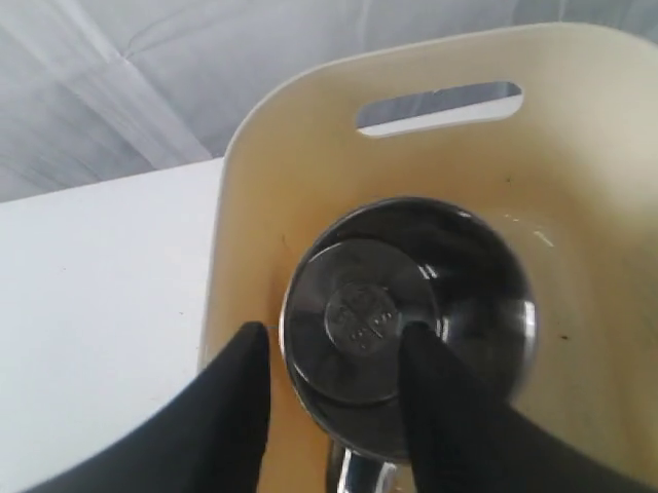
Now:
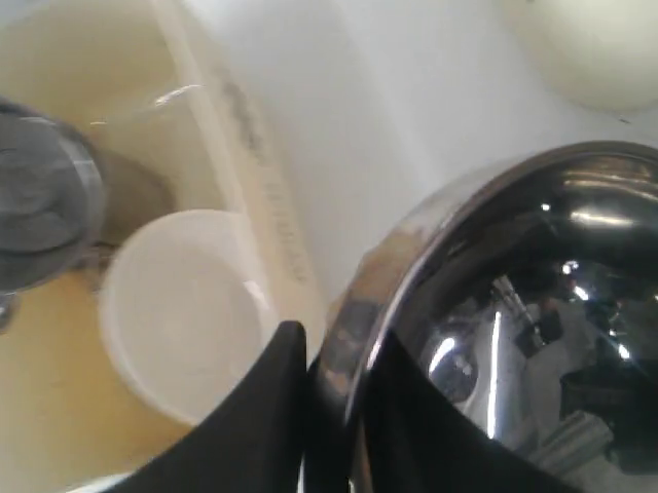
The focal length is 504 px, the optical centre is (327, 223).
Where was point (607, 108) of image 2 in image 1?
out of view
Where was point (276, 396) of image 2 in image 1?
on the gripper
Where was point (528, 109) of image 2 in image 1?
out of view
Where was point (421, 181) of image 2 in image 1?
out of view
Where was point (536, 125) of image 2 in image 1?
out of view
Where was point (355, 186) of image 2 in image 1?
out of view
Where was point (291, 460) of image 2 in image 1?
on the gripper
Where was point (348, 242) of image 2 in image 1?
out of view
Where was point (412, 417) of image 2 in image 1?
on the gripper
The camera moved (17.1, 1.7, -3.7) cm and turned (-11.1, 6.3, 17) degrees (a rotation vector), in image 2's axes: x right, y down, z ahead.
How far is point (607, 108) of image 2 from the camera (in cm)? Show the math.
In image 1: out of view, so can't triangulate
Depth ≈ 28.9 cm
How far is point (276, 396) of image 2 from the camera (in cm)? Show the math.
In image 1: it moves with the camera, so can't triangulate
Depth ≈ 8.3 cm
